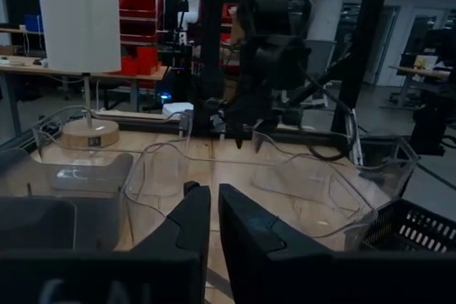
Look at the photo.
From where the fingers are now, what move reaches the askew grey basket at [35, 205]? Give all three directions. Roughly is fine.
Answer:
189 millimetres left, 110 millimetres down and 177 millimetres forward
